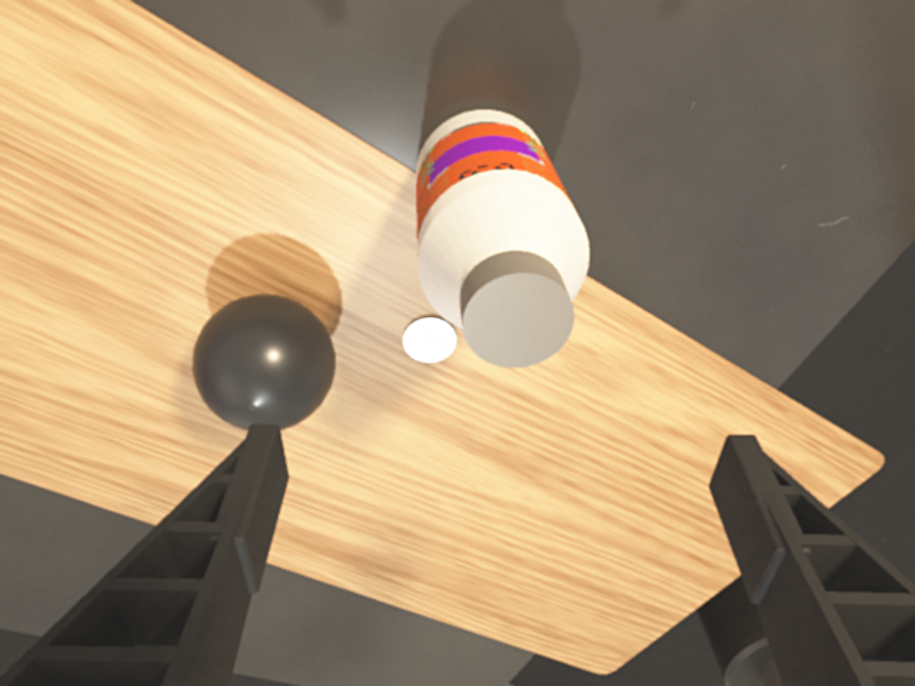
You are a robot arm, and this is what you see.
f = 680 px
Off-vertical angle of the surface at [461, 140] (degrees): 0 degrees
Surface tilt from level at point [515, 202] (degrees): 58 degrees
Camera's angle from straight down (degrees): 34 degrees
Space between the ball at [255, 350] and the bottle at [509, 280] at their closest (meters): 0.058 m
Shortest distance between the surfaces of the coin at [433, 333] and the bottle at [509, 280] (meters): 0.041 m
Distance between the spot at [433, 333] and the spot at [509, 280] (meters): 0.137 m
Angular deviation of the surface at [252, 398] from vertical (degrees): 82 degrees
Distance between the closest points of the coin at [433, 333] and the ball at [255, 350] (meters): 0.034 m
